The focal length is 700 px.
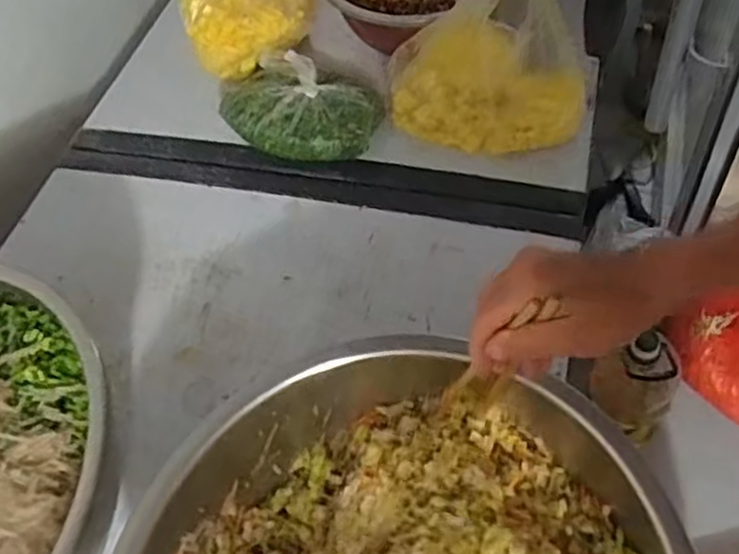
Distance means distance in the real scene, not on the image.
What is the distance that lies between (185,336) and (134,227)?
170mm

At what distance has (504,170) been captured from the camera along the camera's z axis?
796 millimetres

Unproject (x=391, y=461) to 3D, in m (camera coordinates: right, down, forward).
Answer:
(0.020, 0.147, 0.578)

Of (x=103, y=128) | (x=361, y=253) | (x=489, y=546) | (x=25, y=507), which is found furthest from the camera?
(x=103, y=128)

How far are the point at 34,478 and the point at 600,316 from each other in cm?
43.8

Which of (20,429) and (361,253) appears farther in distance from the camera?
(361,253)

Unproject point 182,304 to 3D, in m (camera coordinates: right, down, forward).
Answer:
(-0.194, 0.027, 0.761)

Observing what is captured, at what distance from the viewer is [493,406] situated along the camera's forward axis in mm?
586

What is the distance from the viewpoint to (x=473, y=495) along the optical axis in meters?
0.52

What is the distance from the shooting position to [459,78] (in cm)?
80.4

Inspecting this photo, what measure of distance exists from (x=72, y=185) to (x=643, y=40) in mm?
1900

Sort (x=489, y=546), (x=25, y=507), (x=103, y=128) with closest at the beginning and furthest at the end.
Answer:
(x=489, y=546) < (x=25, y=507) < (x=103, y=128)

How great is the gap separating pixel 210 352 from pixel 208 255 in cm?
12.3

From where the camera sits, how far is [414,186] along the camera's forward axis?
31.77 inches

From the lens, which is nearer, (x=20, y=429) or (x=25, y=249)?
(x=20, y=429)

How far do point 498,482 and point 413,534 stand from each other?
0.08 metres

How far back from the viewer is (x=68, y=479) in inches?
22.72

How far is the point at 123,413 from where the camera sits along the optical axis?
27.77 inches

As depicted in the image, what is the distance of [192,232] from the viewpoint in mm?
811

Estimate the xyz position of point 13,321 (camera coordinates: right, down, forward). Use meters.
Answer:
(-0.308, 0.036, 0.649)

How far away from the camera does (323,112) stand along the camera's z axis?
81.1 cm

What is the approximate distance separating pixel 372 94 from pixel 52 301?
0.42 metres
